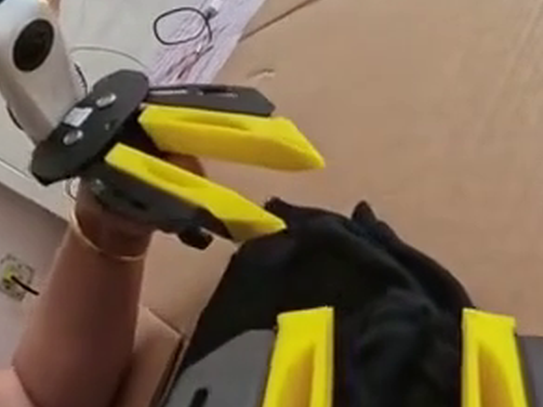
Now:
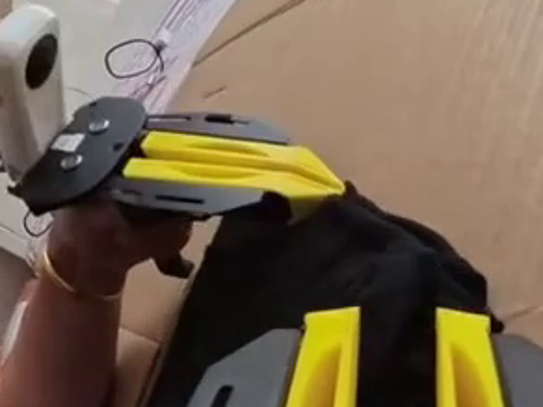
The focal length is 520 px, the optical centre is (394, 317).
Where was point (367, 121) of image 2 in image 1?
[403, 134]
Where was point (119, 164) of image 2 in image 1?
moved
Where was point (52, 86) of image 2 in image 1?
moved
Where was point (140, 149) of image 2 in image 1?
moved
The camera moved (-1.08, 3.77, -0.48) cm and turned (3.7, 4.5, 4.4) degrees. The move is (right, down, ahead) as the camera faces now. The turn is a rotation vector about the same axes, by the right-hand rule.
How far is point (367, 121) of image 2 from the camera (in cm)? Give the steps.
Same point in image 1: (403, 134)
Lens distortion: too large to triangulate
Depth ≈ 36.0 cm
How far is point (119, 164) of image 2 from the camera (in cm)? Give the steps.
Same point in image 1: it moved, so can't triangulate
Depth ≈ 23.7 cm
